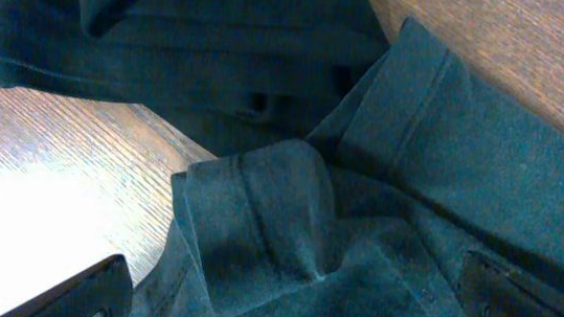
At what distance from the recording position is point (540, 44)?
0.14m

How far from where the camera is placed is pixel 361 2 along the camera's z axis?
0.14m

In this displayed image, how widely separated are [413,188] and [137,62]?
0.13 meters

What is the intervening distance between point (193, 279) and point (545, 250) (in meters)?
0.14

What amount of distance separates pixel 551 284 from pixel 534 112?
2.81 inches

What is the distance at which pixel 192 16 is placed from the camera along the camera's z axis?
0.458 feet

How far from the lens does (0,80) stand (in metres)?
0.14

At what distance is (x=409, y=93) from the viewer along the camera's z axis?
13.0 cm

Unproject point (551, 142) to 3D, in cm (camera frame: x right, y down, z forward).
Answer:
(10.9, -0.6, 13.1)

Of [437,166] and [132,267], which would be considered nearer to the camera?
[437,166]

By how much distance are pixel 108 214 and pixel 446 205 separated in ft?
0.50

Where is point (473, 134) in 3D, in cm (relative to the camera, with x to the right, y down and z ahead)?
(7.7, -1.0, 13.3)

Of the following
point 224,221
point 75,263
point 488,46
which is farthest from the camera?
point 75,263

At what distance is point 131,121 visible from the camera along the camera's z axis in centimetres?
16.3

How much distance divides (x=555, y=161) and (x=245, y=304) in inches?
5.23

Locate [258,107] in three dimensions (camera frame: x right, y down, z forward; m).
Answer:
(-0.010, -0.022, 0.143)

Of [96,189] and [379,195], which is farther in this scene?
[96,189]

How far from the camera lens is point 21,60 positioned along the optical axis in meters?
0.14

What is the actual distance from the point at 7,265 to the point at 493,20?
252 mm

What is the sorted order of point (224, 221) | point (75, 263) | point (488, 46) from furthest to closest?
point (75, 263), point (488, 46), point (224, 221)

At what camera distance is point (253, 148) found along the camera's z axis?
14.9 centimetres

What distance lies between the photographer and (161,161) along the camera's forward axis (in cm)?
16.0
